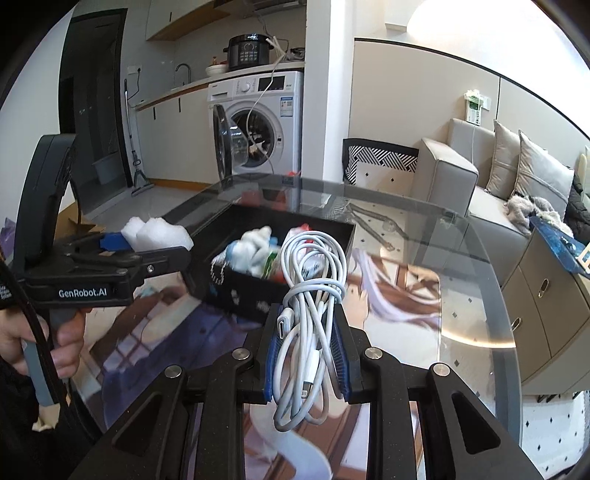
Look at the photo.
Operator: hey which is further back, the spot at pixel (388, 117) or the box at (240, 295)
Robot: The spot at pixel (388, 117).
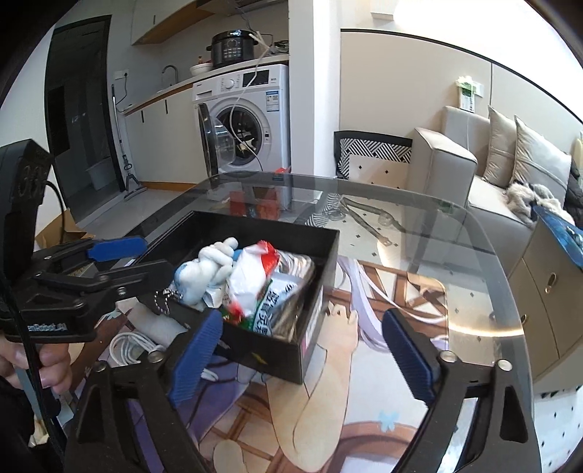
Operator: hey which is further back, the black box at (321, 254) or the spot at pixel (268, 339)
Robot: The black box at (321, 254).
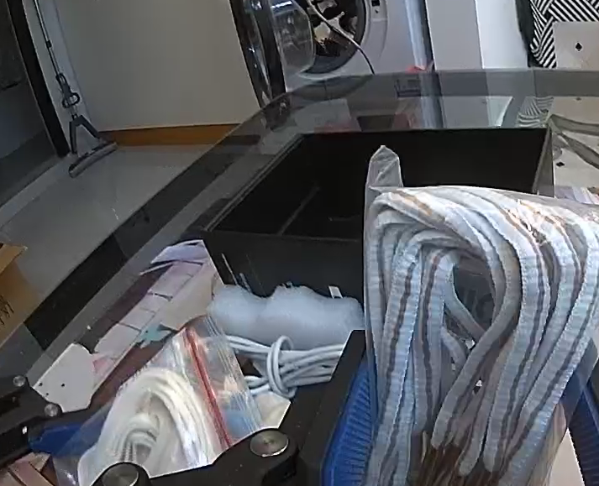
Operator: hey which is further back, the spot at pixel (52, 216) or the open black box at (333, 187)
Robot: The spot at pixel (52, 216).
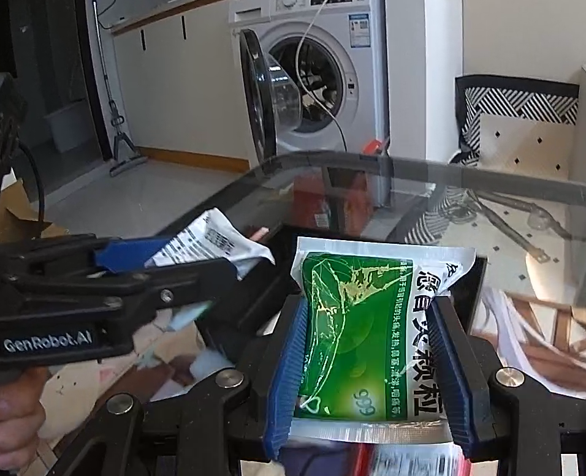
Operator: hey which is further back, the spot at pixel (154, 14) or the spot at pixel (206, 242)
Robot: The spot at pixel (154, 14).
